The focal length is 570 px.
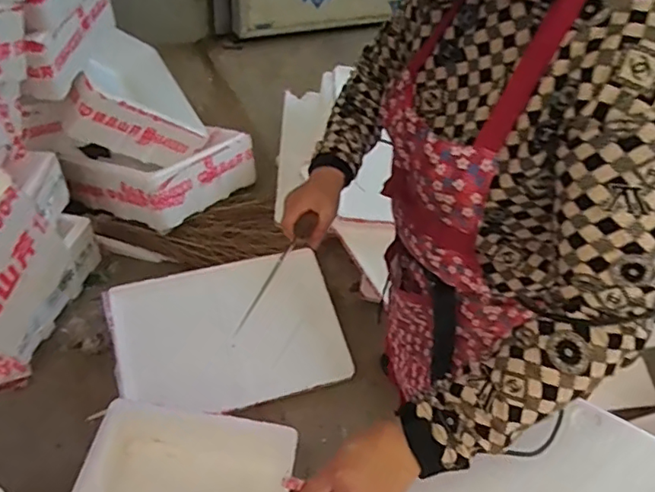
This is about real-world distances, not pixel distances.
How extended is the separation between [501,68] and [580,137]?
12.6cm

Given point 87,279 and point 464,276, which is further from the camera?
point 87,279

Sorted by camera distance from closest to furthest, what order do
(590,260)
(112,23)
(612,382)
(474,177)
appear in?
(590,260) < (474,177) < (612,382) < (112,23)

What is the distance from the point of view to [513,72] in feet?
1.834

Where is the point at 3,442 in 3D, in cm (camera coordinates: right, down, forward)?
(-66.9, 40.5, 117.3)

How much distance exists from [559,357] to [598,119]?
0.683 feet

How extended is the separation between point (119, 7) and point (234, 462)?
5.932 ft

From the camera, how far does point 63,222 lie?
5.538ft

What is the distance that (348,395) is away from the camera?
60.13 inches

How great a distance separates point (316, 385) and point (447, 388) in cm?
102.7

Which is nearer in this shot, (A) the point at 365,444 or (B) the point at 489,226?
(A) the point at 365,444

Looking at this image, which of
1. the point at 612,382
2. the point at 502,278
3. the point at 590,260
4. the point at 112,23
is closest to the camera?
the point at 590,260

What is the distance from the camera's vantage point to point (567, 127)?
0.505 m

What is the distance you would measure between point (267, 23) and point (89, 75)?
961mm

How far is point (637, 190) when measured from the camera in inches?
18.84

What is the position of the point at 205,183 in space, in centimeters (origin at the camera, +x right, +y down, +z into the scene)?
(-37.5, -19.1, 175.3)

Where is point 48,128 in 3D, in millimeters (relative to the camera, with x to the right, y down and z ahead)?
(-869, -366, 1769)

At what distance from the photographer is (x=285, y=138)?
76.26 inches

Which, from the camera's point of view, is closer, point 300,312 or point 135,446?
point 135,446

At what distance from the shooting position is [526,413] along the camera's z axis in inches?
20.03

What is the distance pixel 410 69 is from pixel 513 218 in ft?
0.720

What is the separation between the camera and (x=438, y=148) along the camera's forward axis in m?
0.608

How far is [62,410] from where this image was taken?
145.3 centimetres
